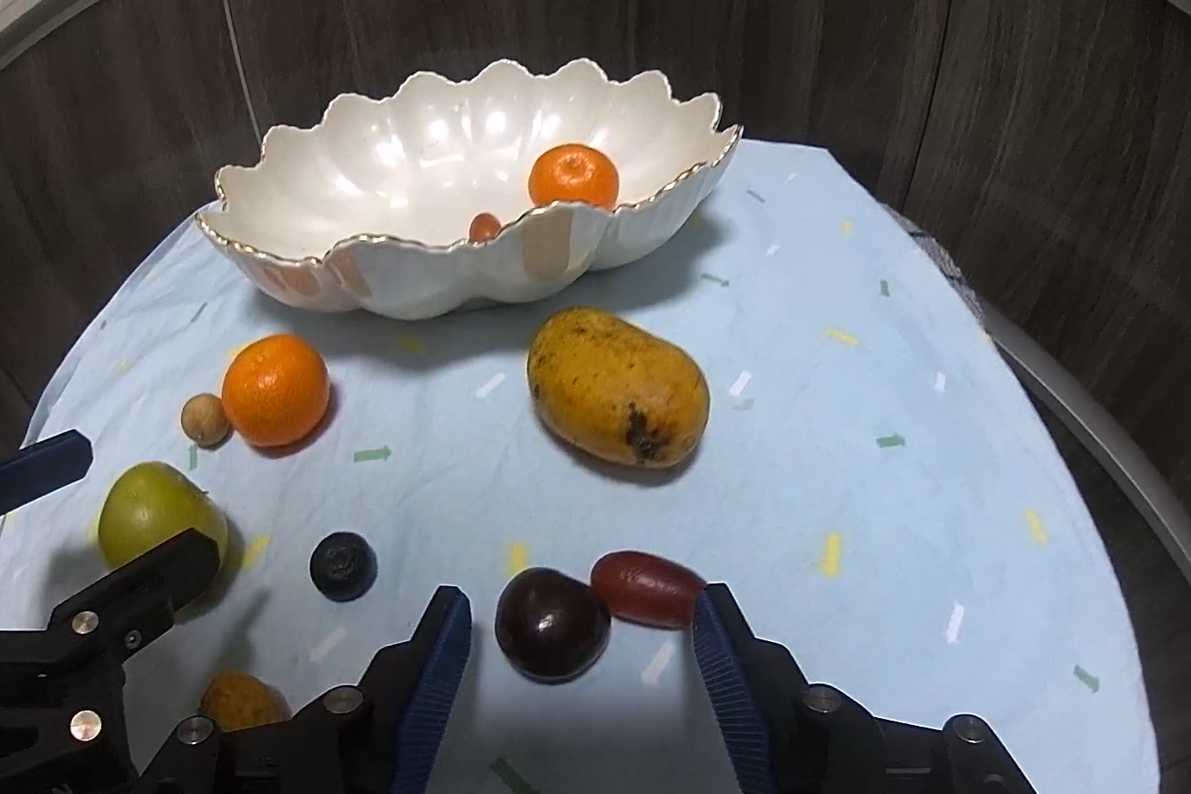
Quick check: the dark plum wider than 1.6 inches?
Answer: no
Looking at this photo, is the spotted yellow mango or the small orange-brown fruit at [241, 700] farther from where the picture was taken?
Answer: spotted yellow mango
Find which of the dark plum and the dark berry lies farther from the camera.
Answer: dark berry
Checking: how far is the small orange-brown fruit at [241, 700] from the spotted yellow mango at [616, 386] in inches? Roughly is fine. Digits only.
Answer: 5
Let me check the distance from the dark berry at [345, 568] to the dark plum at [552, 622]. Answer in inches. Roughly is fine. Digits only.
Answer: 3
Find the distance between the red oblong fruit at [647, 588] and the camera. Answer in inches. Roughly is fine. Digits only.
Answer: 5
